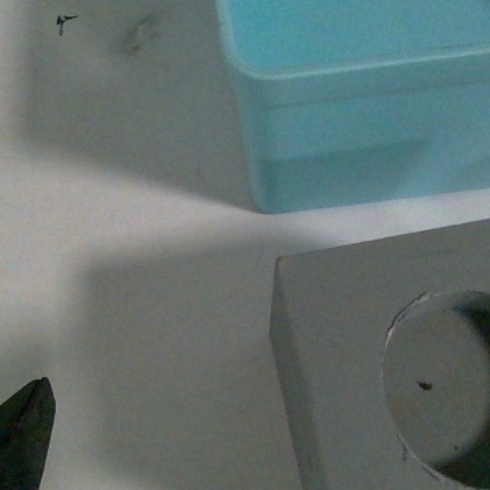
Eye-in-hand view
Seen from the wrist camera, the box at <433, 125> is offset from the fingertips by 66 mm right.
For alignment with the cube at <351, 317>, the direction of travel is right.
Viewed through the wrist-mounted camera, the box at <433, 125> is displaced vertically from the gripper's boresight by 20 mm up.
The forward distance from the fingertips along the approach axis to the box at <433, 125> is 107 mm.
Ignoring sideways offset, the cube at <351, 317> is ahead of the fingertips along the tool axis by 41 mm.
